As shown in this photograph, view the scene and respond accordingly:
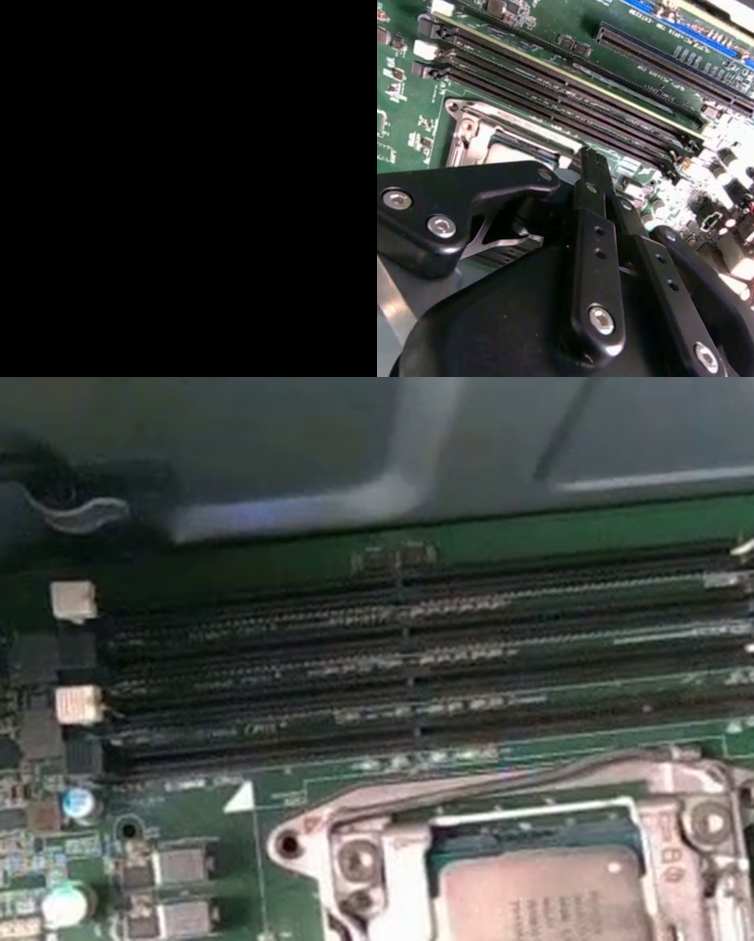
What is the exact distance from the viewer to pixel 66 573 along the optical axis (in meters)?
0.20

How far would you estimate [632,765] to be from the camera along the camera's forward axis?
0.640 feet

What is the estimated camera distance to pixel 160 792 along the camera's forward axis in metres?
0.19

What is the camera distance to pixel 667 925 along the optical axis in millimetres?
184

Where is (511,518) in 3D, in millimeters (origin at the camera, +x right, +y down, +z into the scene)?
(28, -29, 209)

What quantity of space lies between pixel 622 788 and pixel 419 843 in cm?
4.3

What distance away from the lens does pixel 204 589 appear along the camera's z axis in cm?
20.0

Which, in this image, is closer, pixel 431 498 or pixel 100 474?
pixel 100 474

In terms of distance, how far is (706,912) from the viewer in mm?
185

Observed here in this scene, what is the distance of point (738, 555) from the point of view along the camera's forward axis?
0.20 meters

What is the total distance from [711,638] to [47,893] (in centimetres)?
14.4

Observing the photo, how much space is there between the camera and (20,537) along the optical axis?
188 millimetres

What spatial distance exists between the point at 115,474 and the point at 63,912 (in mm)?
83

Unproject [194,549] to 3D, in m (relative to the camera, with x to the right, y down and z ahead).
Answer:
(-0.039, -0.023, 0.202)

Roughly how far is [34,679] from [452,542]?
0.09m

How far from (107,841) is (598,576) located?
114 millimetres

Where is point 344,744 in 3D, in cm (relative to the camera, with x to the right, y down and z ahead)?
(-0.7, 1.8, 19.3)

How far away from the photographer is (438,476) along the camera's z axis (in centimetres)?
19.1

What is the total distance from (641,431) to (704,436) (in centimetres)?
1.4

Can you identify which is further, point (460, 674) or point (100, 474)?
point (460, 674)
